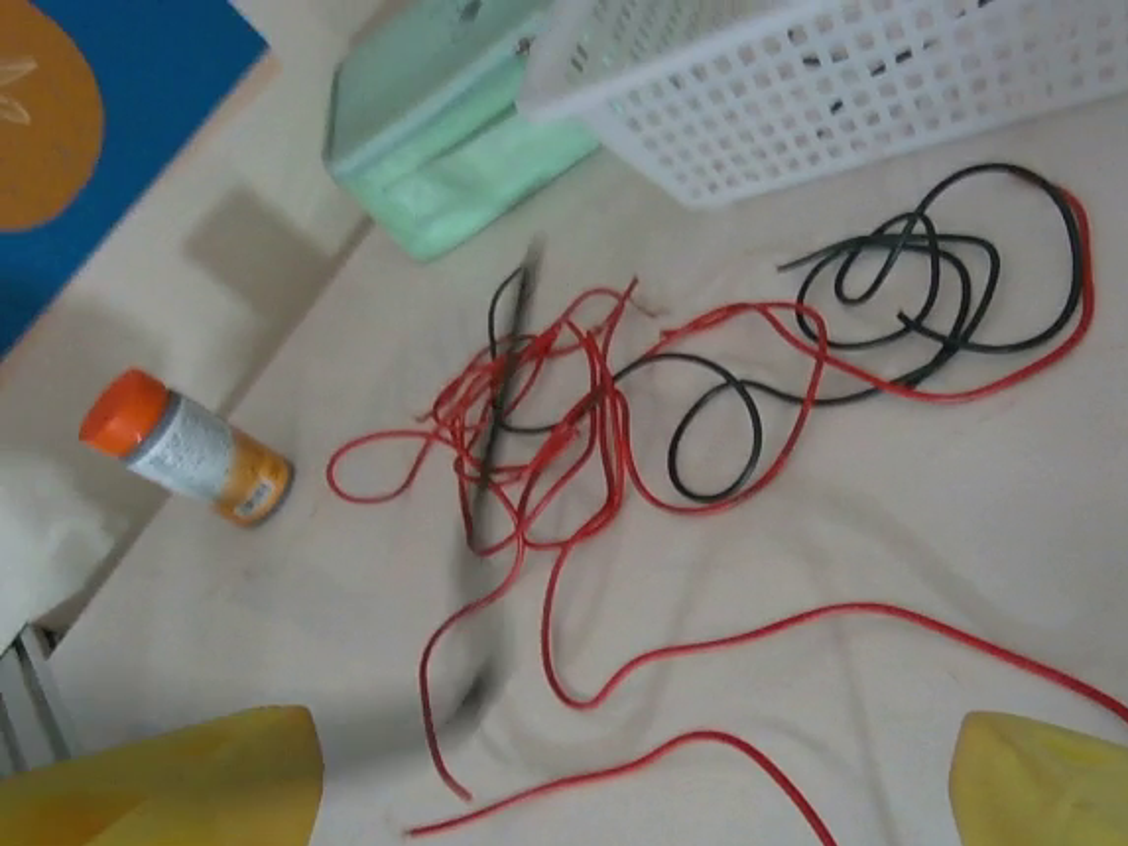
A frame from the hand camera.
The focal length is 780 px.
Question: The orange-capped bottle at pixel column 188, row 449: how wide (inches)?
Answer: ~2.0 inches

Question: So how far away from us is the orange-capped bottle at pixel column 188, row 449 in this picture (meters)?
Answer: ~0.446 meters

